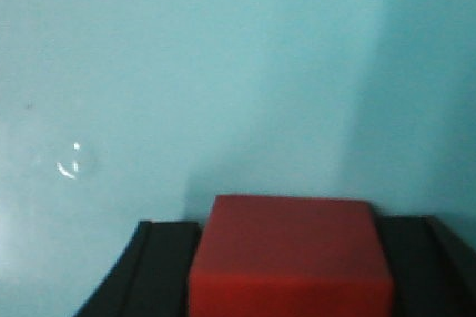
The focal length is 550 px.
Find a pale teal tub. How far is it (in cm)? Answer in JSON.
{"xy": [209, 27], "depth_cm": 12.4}
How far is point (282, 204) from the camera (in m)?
0.117
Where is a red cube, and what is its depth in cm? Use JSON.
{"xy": [291, 286], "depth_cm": 8.8}
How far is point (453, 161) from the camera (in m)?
0.128
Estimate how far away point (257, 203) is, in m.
0.118
